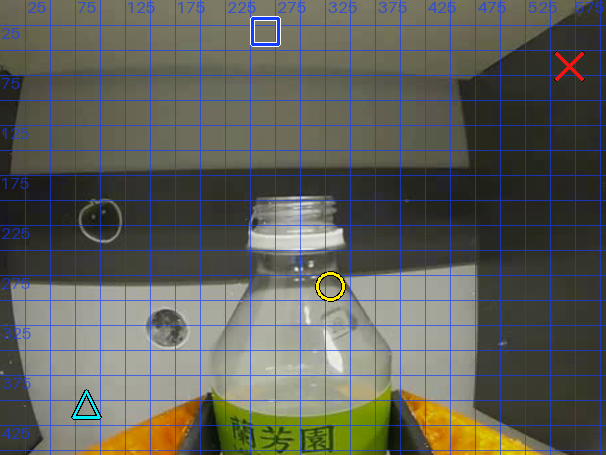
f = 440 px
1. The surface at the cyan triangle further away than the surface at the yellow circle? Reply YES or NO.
YES.
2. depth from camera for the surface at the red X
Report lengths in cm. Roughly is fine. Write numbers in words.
Twenty-eight centimetres.
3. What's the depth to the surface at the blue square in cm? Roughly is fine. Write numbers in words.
Thirty-three centimetres.
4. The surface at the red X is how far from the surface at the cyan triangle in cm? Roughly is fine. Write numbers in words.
Fifty-four centimetres.
